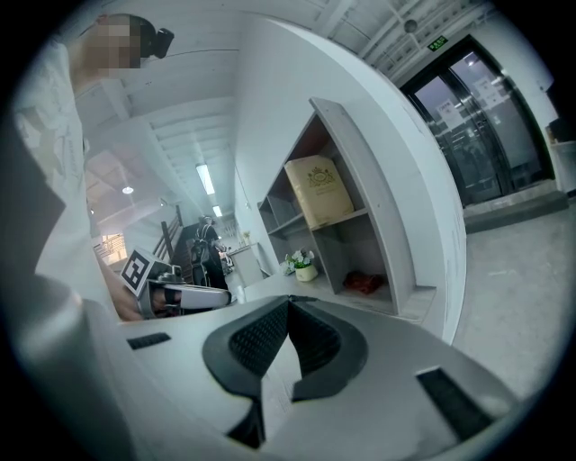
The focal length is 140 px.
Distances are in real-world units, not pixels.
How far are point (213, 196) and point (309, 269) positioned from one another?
366.3cm

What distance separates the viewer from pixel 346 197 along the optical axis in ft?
1.406

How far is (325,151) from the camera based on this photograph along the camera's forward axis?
468mm

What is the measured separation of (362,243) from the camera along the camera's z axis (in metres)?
0.471

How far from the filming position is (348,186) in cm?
43.3

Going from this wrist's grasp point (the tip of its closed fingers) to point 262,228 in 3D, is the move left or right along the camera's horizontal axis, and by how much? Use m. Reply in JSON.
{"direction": "left", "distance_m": 0.341}

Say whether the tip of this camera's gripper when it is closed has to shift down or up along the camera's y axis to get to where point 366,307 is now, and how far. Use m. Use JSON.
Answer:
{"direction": "down", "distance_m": 0.190}

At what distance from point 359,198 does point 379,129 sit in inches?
8.59

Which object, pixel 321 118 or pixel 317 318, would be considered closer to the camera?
pixel 317 318

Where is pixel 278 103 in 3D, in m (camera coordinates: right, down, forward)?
(-0.056, -0.710, 0.615)

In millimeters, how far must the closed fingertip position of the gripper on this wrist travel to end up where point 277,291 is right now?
725

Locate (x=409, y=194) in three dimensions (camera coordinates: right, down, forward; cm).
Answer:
(31.7, -8.7, 27.9)

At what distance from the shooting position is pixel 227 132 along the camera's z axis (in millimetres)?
1840

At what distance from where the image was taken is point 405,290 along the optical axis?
0.271 metres

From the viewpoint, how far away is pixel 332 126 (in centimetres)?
28.1

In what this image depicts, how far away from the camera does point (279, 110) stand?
0.635 m

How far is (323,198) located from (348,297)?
361 mm

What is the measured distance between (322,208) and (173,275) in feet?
1.324

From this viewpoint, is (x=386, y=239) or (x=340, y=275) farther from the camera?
(x=340, y=275)

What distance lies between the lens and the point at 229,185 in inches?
128.54

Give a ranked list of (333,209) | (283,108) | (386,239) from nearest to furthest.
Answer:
(386,239) < (333,209) < (283,108)

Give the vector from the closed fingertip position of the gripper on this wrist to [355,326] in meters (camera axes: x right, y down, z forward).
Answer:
(0.040, -0.004, -0.053)

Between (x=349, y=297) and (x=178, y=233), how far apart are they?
17.256ft

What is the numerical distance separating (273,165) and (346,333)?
1037mm

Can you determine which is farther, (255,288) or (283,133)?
(255,288)

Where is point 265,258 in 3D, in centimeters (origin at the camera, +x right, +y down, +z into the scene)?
(-40.4, 55.0, 230.9)

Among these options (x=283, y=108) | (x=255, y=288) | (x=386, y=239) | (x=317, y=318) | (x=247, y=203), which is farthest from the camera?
(x=247, y=203)
